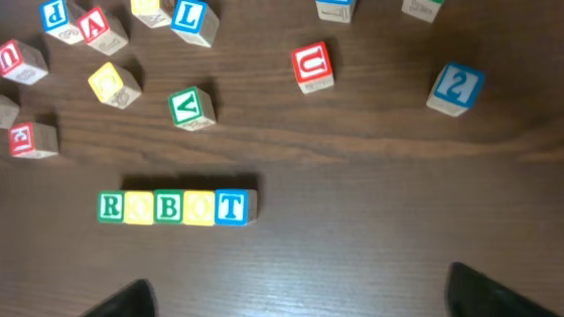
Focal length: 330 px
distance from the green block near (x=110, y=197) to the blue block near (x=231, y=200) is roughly 12.2 cm
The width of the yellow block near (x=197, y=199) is 2.9 cm.
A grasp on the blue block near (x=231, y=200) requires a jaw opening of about 3.0 cm.
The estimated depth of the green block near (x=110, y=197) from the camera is 31.0 cm.
